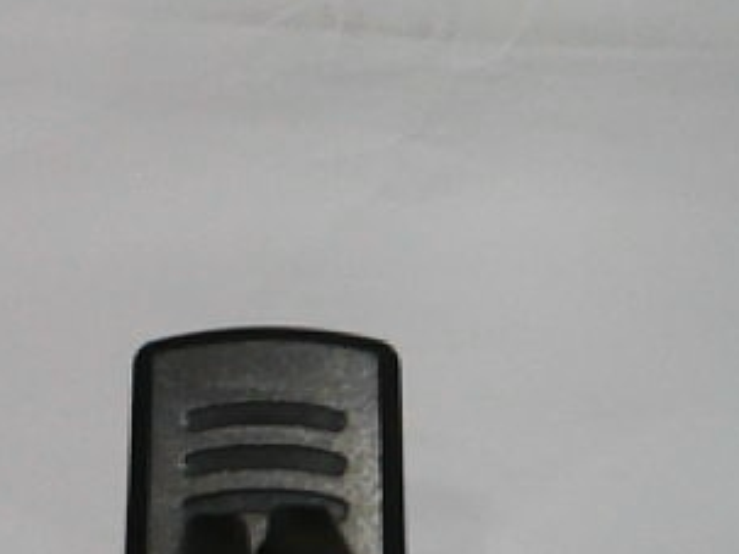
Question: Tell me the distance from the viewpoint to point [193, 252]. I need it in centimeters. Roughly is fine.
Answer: 22 cm.

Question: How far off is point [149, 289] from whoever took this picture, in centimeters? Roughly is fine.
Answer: 22 cm.

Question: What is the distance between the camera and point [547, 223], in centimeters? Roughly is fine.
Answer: 22 cm.

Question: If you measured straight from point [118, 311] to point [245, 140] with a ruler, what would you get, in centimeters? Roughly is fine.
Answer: 4 cm.

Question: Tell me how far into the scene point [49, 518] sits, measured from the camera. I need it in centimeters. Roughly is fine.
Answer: 20 cm.

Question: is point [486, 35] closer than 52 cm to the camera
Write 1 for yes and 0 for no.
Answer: 1

